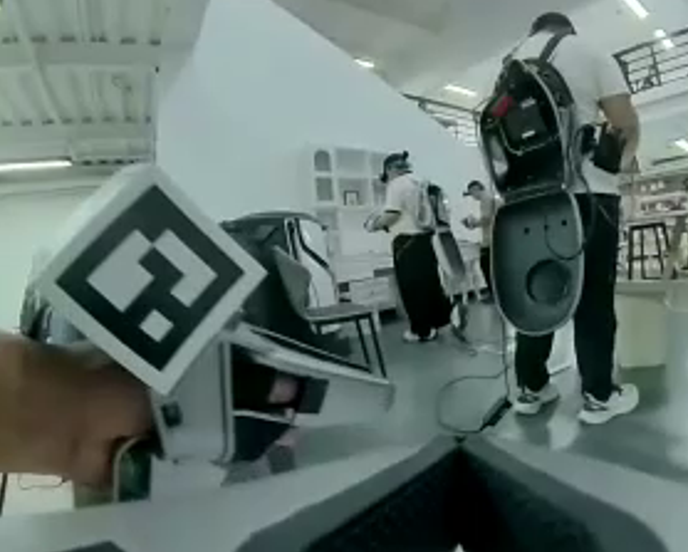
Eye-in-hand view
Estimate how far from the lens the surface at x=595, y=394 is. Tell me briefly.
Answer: Estimated at 108 centimetres.
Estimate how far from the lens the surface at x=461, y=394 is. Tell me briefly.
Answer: Estimated at 169 centimetres.
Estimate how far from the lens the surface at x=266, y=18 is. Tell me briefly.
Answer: Estimated at 310 centimetres.
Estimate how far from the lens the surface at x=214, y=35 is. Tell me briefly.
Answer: Estimated at 273 centimetres.
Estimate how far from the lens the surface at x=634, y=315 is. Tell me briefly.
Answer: Estimated at 135 centimetres.
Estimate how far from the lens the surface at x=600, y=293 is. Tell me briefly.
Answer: Estimated at 102 centimetres.
